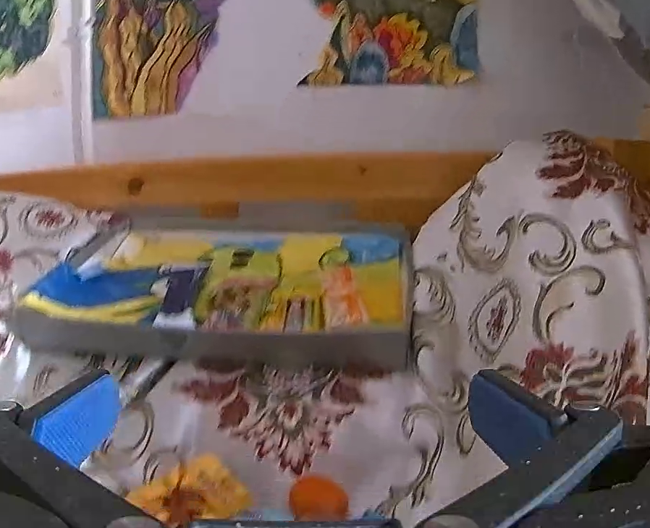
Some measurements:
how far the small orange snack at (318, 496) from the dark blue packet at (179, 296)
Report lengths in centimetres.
26.4
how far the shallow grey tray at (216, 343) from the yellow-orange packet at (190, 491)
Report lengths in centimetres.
12.2
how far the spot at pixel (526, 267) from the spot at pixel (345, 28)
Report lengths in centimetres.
42.7
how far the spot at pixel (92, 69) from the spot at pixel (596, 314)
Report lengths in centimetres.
68.8
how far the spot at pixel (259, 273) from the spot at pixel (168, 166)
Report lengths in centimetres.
18.9
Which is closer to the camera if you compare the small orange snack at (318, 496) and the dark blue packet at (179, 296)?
small orange snack
